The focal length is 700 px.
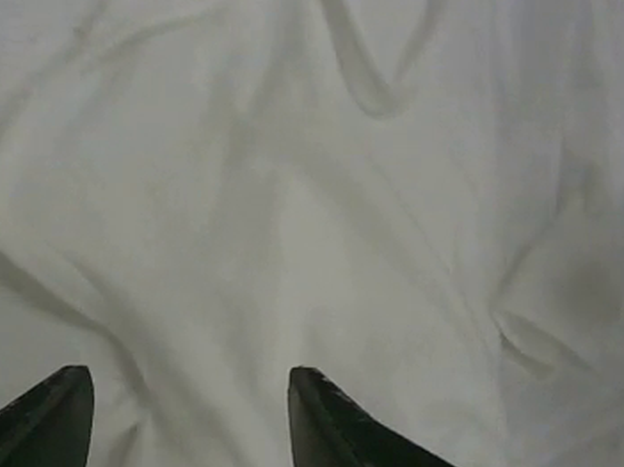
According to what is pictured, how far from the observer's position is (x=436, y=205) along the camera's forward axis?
0.831 ft

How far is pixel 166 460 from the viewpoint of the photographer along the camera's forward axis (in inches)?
7.72

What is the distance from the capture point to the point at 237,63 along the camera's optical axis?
0.224 m

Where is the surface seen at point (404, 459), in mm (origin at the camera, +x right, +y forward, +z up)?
(12, 91, -30)

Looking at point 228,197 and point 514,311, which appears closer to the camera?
point 228,197

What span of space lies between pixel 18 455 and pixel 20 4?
0.493 ft

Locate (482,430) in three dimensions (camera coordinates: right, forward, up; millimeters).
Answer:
(60, 250, -70)

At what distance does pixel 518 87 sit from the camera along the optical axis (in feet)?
0.910

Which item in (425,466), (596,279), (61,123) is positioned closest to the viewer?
(425,466)

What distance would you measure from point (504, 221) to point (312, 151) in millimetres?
80

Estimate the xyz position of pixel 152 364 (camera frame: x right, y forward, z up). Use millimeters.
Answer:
(-47, 198, -39)

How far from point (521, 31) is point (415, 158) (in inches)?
2.83

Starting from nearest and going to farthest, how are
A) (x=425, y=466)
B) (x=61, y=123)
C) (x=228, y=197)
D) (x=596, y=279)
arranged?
(x=425, y=466) → (x=61, y=123) → (x=228, y=197) → (x=596, y=279)

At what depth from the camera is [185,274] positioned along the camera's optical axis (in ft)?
0.679

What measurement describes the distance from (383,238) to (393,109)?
0.045 m

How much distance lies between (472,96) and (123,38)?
0.418 ft

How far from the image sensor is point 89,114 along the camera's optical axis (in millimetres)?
200

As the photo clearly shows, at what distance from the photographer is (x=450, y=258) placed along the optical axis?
253 millimetres

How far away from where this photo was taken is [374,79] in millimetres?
248

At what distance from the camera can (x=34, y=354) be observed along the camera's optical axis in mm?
183

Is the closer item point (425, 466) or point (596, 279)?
point (425, 466)

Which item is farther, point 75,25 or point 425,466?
point 75,25

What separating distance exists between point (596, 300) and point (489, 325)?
2.05 inches
